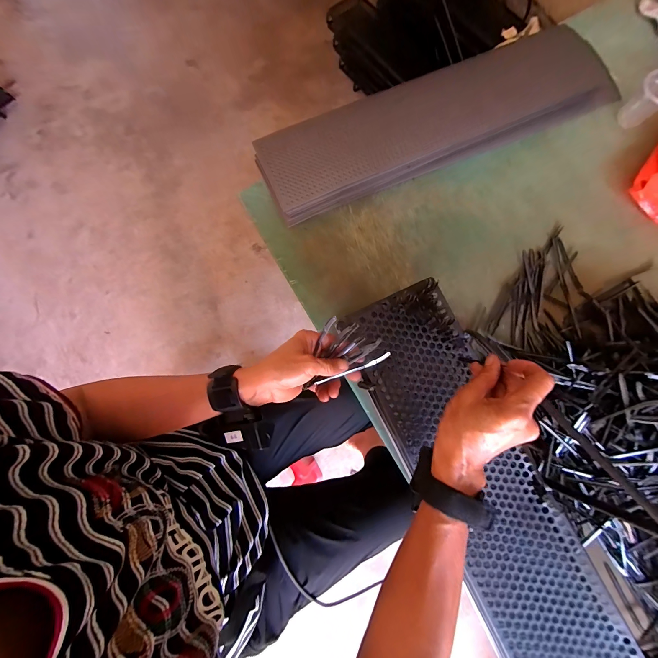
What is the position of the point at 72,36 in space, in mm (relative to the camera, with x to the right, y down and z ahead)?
(-995, -1133, 1161)

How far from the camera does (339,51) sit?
3.682ft

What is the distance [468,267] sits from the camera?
1.679 ft

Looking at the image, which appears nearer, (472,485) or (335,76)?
(472,485)

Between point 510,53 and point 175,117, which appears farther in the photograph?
point 175,117

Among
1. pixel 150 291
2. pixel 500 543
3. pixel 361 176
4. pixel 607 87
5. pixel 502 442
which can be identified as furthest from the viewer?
pixel 150 291

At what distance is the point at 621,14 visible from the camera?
0.60 m

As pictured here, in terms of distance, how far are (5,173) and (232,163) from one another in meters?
0.82

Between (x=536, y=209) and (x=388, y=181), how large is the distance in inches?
10.40

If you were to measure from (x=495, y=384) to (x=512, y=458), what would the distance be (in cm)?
14.3

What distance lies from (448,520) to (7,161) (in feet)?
5.62

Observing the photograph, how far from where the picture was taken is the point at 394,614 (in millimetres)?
256

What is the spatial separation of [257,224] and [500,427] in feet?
1.47

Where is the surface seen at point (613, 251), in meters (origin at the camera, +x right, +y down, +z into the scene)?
(0.486, -0.133, 0.513)

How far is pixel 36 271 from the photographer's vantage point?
1048 mm

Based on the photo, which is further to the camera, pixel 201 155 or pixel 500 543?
pixel 201 155

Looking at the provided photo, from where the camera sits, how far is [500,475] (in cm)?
37.5

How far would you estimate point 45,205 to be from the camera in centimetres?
109.0

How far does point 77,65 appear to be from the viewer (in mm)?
1156

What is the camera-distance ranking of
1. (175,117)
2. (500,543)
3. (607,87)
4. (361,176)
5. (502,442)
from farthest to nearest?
1. (175,117)
2. (607,87)
3. (361,176)
4. (500,543)
5. (502,442)

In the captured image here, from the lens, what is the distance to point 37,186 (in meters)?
1.07

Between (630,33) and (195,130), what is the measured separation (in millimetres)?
1270

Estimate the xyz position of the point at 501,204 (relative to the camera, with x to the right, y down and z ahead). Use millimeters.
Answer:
(300, -217, 522)
